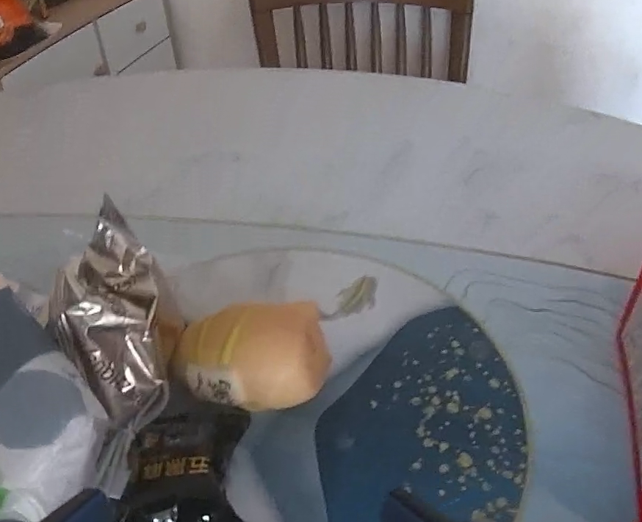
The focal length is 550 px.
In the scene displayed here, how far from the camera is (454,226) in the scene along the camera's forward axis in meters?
0.370

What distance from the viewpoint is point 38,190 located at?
17.36 inches

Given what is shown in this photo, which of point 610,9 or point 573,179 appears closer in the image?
point 573,179

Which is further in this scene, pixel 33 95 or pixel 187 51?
pixel 187 51

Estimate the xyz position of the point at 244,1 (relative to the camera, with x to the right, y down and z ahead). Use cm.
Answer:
(-15.5, -61.5, 117.0)

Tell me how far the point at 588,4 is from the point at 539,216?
92.0cm

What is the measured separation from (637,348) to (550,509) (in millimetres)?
101

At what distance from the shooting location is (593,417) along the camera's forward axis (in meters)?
0.248

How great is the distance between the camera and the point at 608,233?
369 millimetres

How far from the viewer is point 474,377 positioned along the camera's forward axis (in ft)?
0.886

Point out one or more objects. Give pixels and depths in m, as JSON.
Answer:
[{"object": "black snack packet", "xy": [180, 478], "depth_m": 0.190}]

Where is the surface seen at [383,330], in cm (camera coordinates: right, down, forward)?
(3.4, 3.7, 29.7)

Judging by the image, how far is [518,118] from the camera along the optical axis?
50.6cm

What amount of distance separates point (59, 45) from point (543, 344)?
89.7cm

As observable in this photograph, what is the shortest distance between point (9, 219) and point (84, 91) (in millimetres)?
283

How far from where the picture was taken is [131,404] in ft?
0.681

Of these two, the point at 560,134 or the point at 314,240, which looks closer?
the point at 314,240

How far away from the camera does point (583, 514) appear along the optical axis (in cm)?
20.8
